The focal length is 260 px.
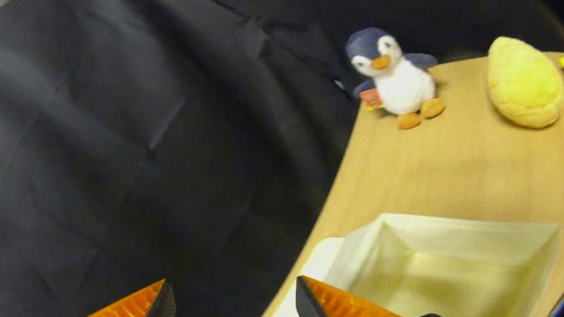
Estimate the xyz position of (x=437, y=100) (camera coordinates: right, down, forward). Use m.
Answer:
(0.318, -0.136, 0.442)

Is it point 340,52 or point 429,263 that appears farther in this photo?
point 340,52

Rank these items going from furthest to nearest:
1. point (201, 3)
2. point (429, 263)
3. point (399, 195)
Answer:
point (201, 3), point (399, 195), point (429, 263)

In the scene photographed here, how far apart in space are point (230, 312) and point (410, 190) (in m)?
0.807

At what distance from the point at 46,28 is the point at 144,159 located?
67.7 centimetres

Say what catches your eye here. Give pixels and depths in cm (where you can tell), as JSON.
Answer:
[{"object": "plush penguin", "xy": [394, 80], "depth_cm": 45.2}, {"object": "storage box", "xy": [450, 268]}, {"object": "wooden table", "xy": [425, 158], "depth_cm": 43.3}]

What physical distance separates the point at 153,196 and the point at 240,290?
0.505 meters

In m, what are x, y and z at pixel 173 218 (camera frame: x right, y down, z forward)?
(-0.329, 0.209, 0.722)

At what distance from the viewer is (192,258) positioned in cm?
74.0

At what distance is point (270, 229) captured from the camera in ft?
2.984

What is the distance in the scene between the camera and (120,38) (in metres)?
0.641

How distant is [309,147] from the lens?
984 mm

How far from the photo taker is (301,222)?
0.994 m

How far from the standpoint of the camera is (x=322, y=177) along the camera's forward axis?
1026 mm

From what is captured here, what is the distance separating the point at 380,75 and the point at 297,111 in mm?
506

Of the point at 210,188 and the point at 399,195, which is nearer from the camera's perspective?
the point at 399,195

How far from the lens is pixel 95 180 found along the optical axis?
23.70 inches

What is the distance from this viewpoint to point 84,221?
0.572 metres
